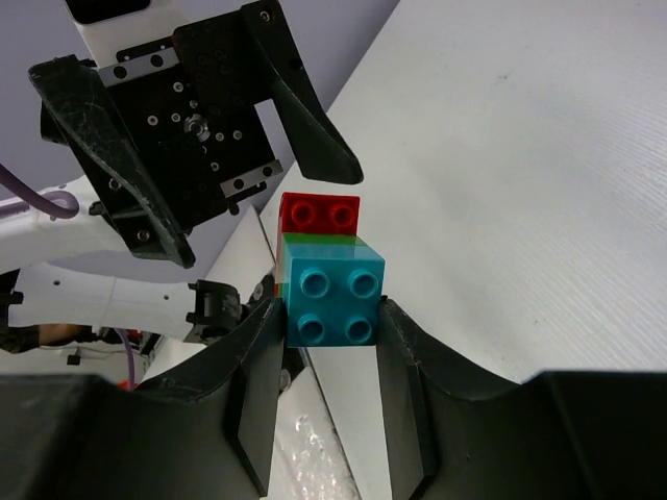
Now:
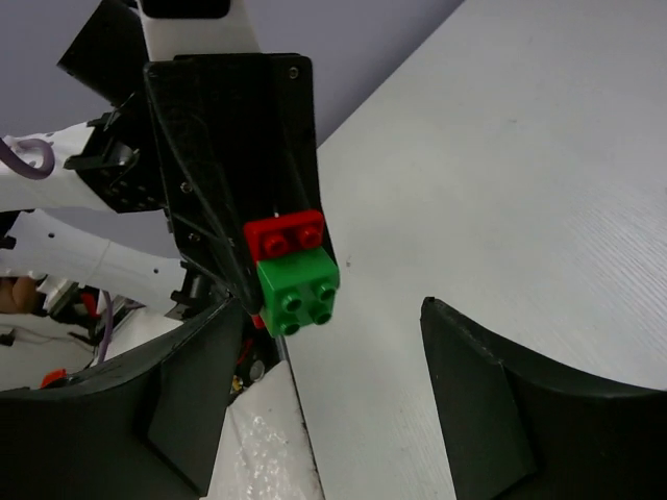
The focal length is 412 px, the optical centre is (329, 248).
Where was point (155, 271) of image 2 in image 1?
[166, 297]
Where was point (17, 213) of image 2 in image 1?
[18, 270]
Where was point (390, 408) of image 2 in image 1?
hidden
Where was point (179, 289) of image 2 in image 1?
[193, 310]
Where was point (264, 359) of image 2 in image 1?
[289, 368]
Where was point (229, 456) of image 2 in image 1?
[272, 464]
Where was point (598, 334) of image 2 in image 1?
[622, 314]
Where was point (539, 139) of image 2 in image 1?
[533, 93]
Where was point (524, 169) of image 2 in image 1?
[521, 131]
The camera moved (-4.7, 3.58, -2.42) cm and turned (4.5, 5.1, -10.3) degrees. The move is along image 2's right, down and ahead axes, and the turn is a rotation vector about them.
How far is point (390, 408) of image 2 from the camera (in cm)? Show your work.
Match in image 1: hidden, so can't triangulate
Depth by eye ~ 42.4 cm
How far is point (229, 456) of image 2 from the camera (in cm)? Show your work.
Match in image 1: (272, 464)
Lens distortion: small
Corrected for the turn = (272, 464) rotated by (-4.5, -5.1, 10.3) degrees = (187, 494)
Shift in x = 187 - 229 = -42 px
Pixels from centre = 187 - 329 = -142 px
Depth = (focal length * move right - pixels from centre * move ahead) / shift = (412 * (-4.7) - (-142) * (-2.42)) / (-42) = (-1936.4 - 343.64) / (-42) = -2280.04 / (-42) = 54.3 cm
